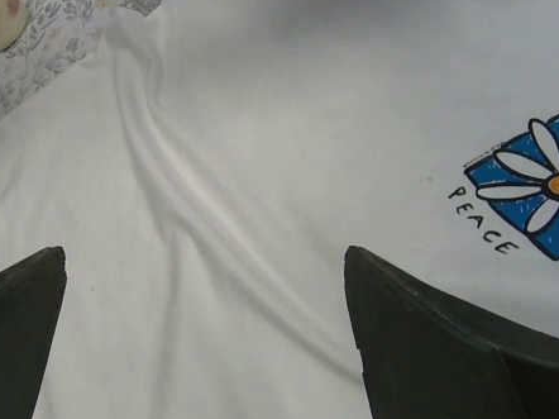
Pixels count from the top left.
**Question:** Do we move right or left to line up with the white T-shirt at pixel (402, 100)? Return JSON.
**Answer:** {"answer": "right"}

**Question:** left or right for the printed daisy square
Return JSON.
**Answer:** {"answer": "right"}

